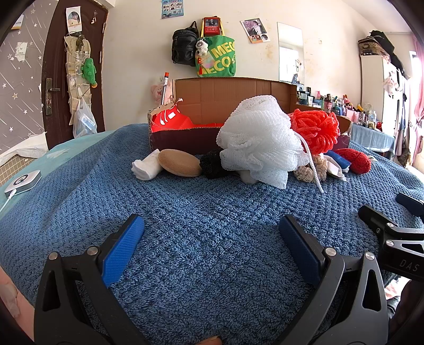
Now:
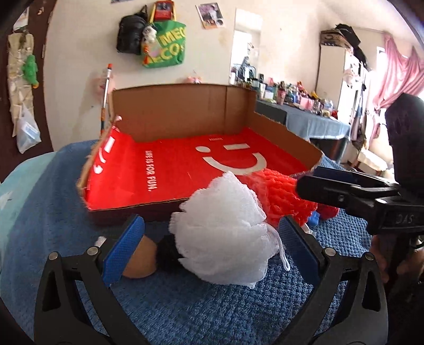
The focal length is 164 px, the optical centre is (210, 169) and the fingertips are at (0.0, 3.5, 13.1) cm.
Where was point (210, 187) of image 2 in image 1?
[247, 104]
